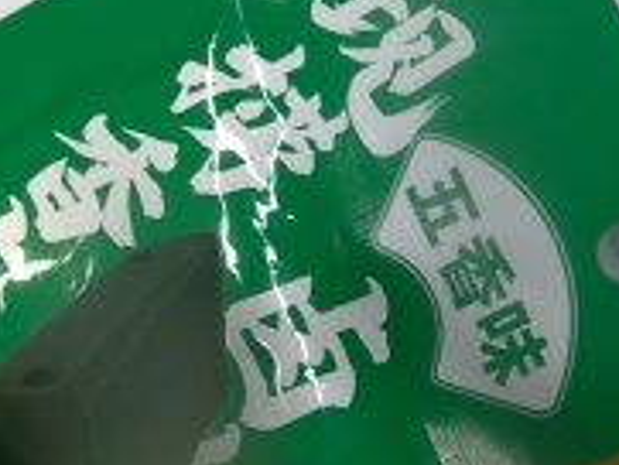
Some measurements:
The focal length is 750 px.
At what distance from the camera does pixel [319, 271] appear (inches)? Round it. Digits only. 4
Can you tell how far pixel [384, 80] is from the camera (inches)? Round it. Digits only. 4
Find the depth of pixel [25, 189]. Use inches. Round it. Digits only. 5
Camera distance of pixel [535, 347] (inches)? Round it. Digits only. 4
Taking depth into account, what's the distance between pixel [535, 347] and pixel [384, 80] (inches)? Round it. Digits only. 2
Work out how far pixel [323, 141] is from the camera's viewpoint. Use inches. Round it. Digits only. 4
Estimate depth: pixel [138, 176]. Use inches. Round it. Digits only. 5
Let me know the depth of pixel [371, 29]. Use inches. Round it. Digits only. 4
